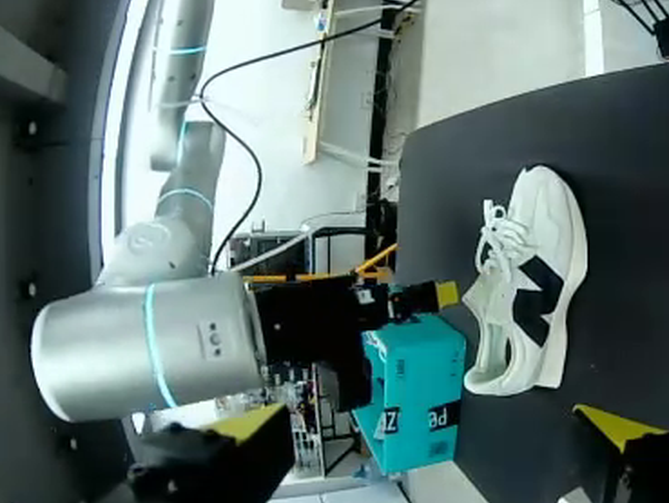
Query: The teal shoebox at pixel (414,407) nearer to the lens than the shoe at pixel (526,296)?
[A] Yes [B] No
Result: B
Query: Tell me the distance between the camera and the spot at (557,15).
[A] 210.2 cm [B] 124.2 cm
Result: B
Query: Next: the spot at (251,240) or the spot at (622,295), which is closer to the camera?
[A] the spot at (251,240) [B] the spot at (622,295)
Result: B
Query: Quick one: depth of the spot at (274,82)?
[A] 527.6 cm [B] 330.0 cm
Result: B
Query: Distance between the shoe at pixel (526,296) and the spot at (622,295) please
[A] 5.8 cm [B] 11.1 cm [C] 3.0 cm
Result: B
Query: Does the spot at (495,331) fall at a range of less than 19 cm from the camera?
[A] Yes [B] No
Result: B
Query: The spot at (559,64) closer than 210 cm to the lens?
[A] Yes [B] No
Result: A
Query: Can you tell how far the spot at (494,385) is from the camera?
[A] 16.8 cm [B] 41.0 cm [C] 64.1 cm [D] 26.2 cm
Result: B
